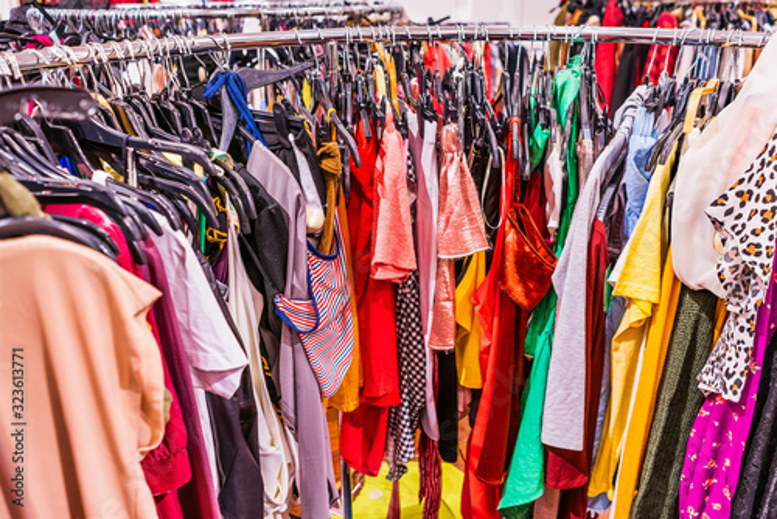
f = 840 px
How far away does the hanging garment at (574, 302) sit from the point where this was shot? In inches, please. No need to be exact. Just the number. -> 63
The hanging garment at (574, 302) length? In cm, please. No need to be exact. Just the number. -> 71
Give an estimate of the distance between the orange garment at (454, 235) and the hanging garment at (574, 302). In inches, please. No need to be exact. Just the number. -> 11
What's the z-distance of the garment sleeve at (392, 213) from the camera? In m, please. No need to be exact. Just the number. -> 1.63
